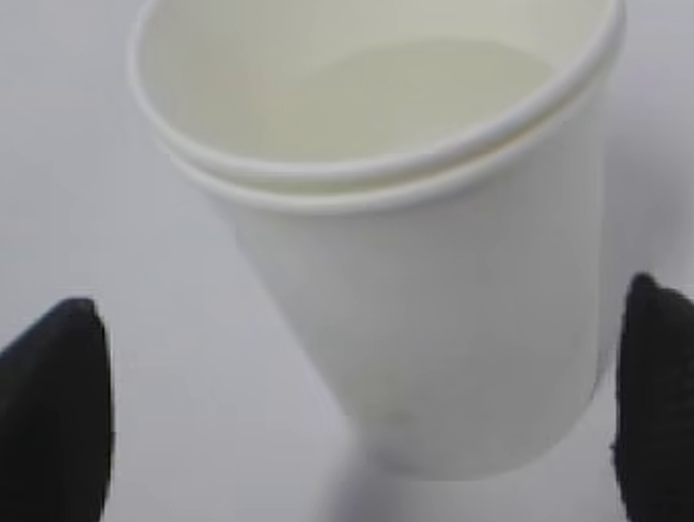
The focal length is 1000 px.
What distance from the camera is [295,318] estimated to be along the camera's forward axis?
167mm

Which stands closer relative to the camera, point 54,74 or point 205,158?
point 205,158

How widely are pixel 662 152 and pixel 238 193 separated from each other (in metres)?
0.135

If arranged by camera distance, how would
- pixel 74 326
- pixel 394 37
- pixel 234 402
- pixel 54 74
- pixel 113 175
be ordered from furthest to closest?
pixel 54 74 → pixel 113 175 → pixel 234 402 → pixel 394 37 → pixel 74 326

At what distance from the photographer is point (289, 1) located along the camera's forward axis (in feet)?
0.587

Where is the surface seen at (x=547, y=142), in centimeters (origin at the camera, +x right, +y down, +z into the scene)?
(2.6, -1.5, 13.0)

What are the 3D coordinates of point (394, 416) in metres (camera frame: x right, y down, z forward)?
(0.008, 0.027, 0.179)

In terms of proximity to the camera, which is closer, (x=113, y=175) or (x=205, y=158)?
(x=205, y=158)

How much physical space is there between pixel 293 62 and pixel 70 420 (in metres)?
0.096

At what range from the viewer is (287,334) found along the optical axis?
0.740 feet

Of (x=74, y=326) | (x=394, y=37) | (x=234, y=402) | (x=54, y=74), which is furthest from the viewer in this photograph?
(x=54, y=74)

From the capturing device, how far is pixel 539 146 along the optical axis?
129mm

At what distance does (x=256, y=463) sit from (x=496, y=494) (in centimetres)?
4.8

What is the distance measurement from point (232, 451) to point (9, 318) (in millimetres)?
76

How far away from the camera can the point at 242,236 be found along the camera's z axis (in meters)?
0.149

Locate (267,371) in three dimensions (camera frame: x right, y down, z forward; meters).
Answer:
(-0.017, 0.023, 0.220)

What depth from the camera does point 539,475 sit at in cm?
19.0

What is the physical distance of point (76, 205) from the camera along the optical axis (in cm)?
27.3

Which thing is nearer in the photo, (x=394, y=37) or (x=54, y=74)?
(x=394, y=37)

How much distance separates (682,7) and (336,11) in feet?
0.420

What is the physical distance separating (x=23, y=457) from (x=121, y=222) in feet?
0.567

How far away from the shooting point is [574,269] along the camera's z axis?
16.2 cm

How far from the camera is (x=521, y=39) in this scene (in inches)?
7.04
